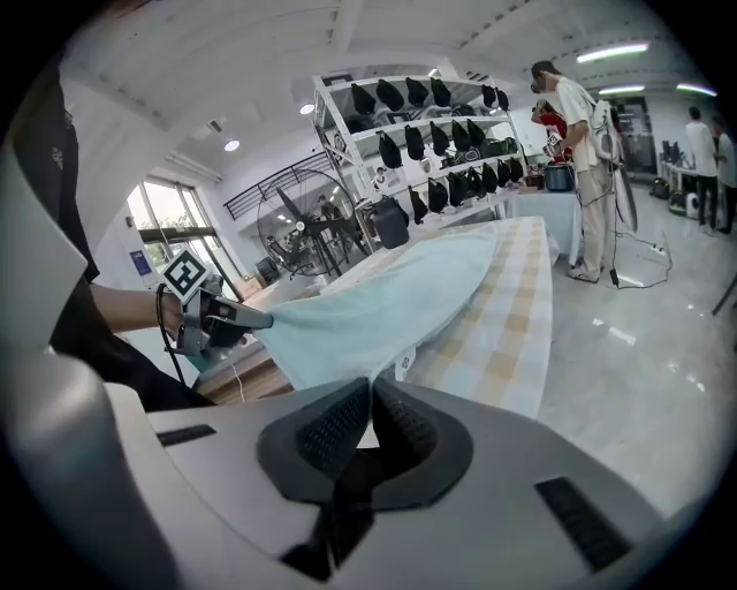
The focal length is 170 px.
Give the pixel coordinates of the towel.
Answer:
[392,293]

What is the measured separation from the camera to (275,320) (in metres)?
0.243

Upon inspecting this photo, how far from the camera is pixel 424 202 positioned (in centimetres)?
123.7

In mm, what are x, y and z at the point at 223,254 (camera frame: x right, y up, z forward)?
(-4777, 1215, 4510)

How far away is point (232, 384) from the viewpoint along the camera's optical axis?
1.382m

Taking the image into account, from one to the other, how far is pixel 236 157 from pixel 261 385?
7143mm

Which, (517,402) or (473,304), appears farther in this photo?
(473,304)

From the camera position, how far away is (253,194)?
5006mm

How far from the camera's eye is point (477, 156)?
1.348 metres

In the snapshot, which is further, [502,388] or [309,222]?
[309,222]

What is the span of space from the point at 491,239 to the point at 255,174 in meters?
7.319

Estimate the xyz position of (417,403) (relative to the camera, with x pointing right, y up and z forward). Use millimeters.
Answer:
(22, -55, 75)

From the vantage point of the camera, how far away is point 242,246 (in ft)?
16.789

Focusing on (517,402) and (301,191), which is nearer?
(517,402)

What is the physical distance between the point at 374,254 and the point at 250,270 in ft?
20.090

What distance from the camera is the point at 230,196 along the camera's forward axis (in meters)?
4.711

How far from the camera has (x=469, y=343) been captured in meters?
0.214

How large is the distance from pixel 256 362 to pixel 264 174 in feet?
21.040
